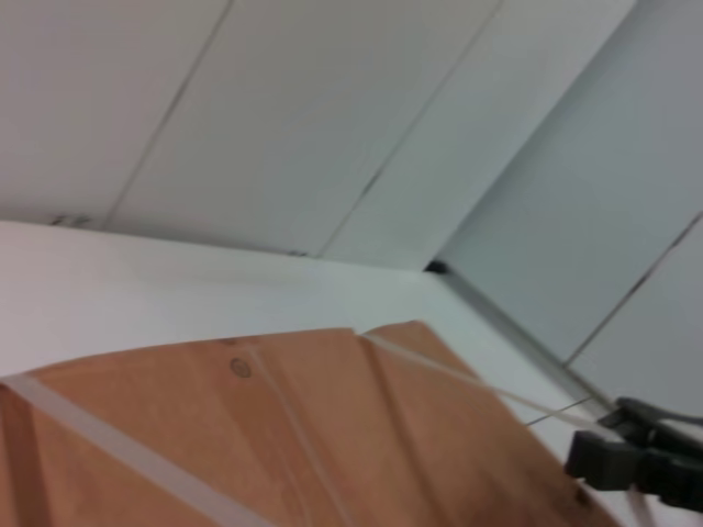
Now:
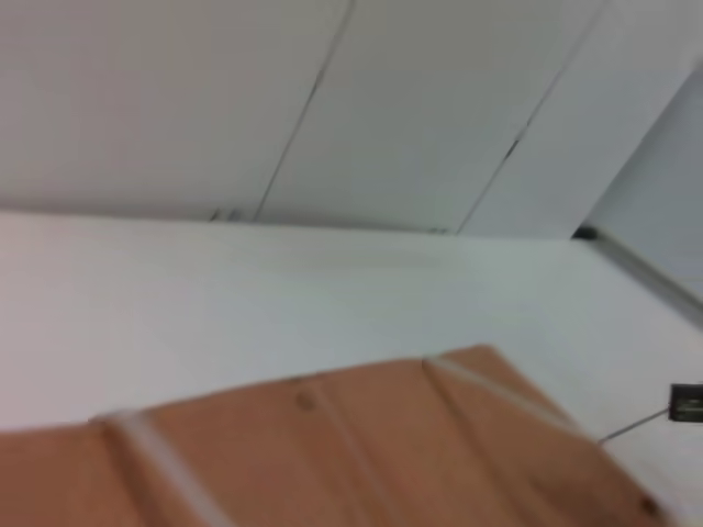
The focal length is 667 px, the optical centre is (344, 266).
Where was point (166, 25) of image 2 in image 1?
[19, 16]
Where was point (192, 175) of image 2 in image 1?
[36, 174]
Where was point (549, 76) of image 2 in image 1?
[412, 117]
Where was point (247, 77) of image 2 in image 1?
[106, 80]
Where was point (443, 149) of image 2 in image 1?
[308, 175]
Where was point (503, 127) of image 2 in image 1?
[367, 161]
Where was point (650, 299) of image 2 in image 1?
[489, 333]
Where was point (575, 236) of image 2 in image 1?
[426, 269]
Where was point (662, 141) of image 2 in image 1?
[510, 188]
